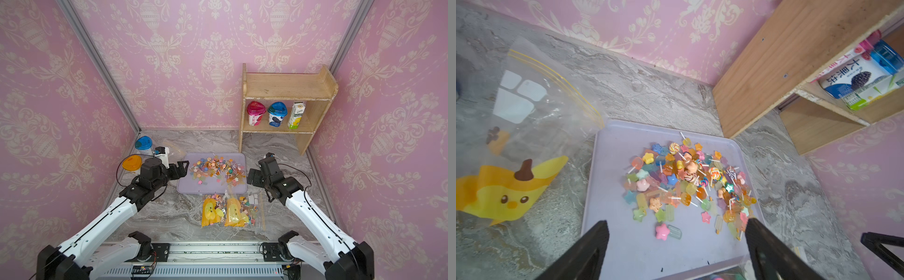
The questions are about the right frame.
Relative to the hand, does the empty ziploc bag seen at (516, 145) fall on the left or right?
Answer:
left
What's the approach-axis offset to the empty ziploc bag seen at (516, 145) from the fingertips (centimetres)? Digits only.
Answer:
9.7
